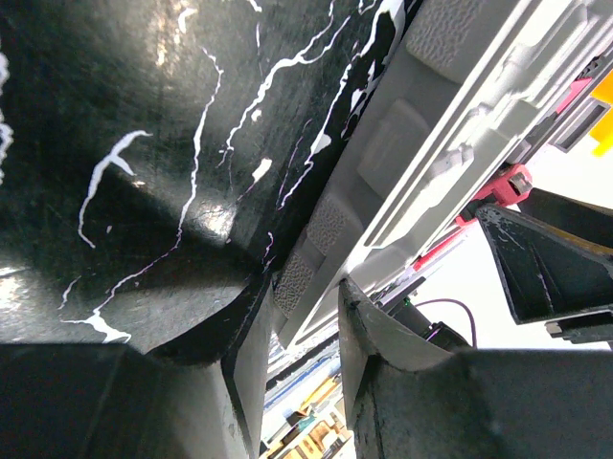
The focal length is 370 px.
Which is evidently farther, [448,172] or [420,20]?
[448,172]

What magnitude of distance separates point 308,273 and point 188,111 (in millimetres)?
72

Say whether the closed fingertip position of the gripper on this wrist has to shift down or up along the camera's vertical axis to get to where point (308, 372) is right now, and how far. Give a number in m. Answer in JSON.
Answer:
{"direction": "down", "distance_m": 0.166}

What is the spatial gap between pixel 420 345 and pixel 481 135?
0.135 metres

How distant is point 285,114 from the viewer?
0.087 m

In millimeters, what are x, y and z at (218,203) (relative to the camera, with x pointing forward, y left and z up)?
(94, 22, 7)

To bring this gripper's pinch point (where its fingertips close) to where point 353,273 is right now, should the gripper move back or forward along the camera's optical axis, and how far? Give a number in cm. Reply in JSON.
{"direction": "forward", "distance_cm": 4.2}

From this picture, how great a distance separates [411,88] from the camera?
8.8 cm

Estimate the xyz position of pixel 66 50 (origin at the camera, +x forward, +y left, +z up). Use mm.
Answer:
(47, 31, 23)

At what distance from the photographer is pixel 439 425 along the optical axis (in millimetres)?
39

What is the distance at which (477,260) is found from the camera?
2.776 feet

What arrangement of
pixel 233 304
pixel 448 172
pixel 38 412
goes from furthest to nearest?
pixel 448 172
pixel 233 304
pixel 38 412

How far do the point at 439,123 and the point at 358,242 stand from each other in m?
0.039

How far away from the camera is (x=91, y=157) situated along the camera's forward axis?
0.060 m

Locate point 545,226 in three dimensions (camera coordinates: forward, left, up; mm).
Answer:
(225, -145, 4)

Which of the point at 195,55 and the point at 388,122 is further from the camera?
the point at 388,122

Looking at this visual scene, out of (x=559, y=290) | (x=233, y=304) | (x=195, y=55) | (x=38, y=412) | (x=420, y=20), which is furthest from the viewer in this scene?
(x=559, y=290)

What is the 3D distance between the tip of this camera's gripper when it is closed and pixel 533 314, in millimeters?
172

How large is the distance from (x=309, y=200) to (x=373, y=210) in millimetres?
33

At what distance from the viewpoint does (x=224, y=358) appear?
66 millimetres

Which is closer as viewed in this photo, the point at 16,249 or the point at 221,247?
the point at 16,249

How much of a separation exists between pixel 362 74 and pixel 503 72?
0.073m

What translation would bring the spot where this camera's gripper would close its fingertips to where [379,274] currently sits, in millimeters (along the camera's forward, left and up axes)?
(54, -41, -4)

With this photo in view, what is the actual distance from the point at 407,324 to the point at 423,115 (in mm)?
548

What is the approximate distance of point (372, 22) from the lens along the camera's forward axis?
8.5cm

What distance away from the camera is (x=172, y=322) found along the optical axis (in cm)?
12.4

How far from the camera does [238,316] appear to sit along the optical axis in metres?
0.096
